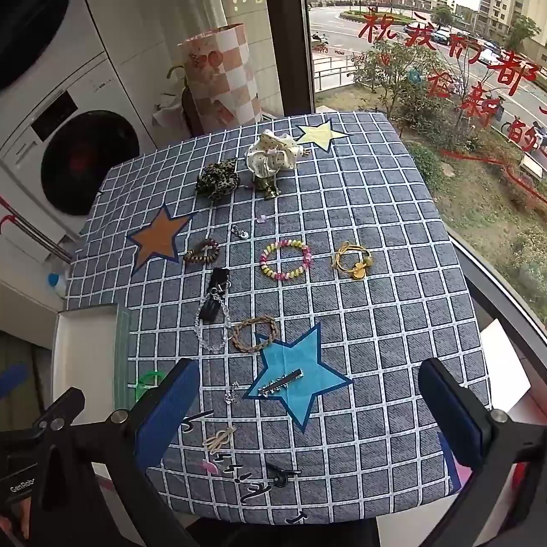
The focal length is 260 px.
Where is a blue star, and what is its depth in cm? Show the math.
Position in the image: (280, 357)
Endpoints: (267, 346), (317, 395)
Apparent size = √((317 − 267)² + (395 − 346)²) = 70 px
True size ≈ 9.0 cm
Depth = focal length × true size ÷ apparent size = 260 × 9.0 ÷ 70 = 33.4 cm
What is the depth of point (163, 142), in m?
0.795
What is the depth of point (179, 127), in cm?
76.2
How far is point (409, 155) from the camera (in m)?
0.457
